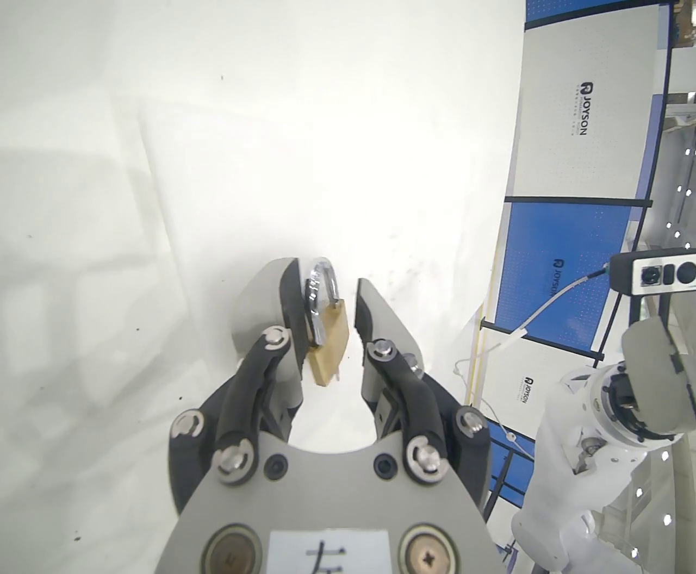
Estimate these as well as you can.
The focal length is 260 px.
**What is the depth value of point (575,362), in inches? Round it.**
100 in.

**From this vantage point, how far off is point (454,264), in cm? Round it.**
34 cm.

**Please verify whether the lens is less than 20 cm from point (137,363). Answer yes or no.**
Yes.

